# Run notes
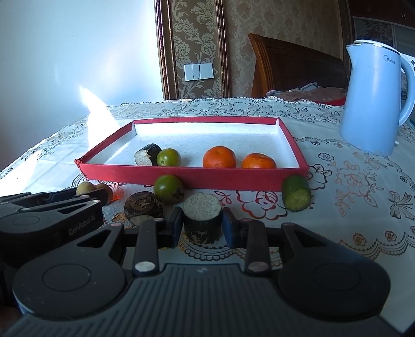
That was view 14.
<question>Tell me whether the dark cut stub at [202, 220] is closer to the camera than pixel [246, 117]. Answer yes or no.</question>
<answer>Yes</answer>
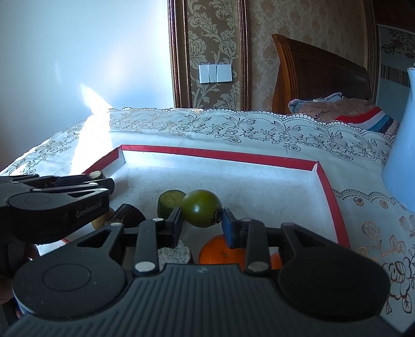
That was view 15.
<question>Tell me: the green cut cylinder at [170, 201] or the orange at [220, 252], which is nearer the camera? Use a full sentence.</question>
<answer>Between the green cut cylinder at [170, 201] and the orange at [220, 252], the one closer to the camera is the orange.</answer>
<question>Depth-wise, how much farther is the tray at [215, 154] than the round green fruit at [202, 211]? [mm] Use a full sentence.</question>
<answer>The camera's distance to the tray at [215, 154] is greater than its distance to the round green fruit at [202, 211] by 139 mm.</answer>
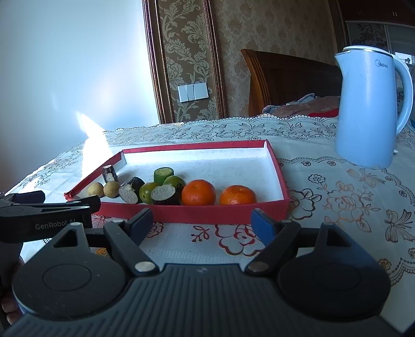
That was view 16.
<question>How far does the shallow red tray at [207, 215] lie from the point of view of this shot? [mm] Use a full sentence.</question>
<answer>The shallow red tray at [207, 215] is at a depth of 211 mm.</answer>
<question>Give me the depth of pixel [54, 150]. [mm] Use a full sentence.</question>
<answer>The distance between the lens and pixel [54, 150] is 794 mm.</answer>
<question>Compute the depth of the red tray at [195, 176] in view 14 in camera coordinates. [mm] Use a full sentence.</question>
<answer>From where the picture was taken, the red tray at [195, 176] in view 14 is about 224 mm away.</answer>
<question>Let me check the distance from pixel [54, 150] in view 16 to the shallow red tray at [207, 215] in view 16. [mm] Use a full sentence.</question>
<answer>As the crow flies, pixel [54, 150] in view 16 to the shallow red tray at [207, 215] in view 16 is 981 mm.</answer>
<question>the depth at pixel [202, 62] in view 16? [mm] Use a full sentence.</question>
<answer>The camera sees pixel [202, 62] in view 16 at a depth of 976 mm.</answer>
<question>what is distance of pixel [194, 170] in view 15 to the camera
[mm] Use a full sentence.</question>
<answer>The camera sees pixel [194, 170] in view 15 at a depth of 287 mm.</answer>
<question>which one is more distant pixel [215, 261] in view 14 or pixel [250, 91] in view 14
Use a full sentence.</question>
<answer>When pixel [215, 261] in view 14 and pixel [250, 91] in view 14 are compared by camera distance, the farther is pixel [250, 91] in view 14.</answer>
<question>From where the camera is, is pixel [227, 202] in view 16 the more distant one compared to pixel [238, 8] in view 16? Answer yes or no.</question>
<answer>No</answer>
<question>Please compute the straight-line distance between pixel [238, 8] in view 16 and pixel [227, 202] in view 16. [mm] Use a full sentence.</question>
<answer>Pixel [227, 202] in view 16 lies at a distance from pixel [238, 8] in view 16 of about 1402 mm.</answer>
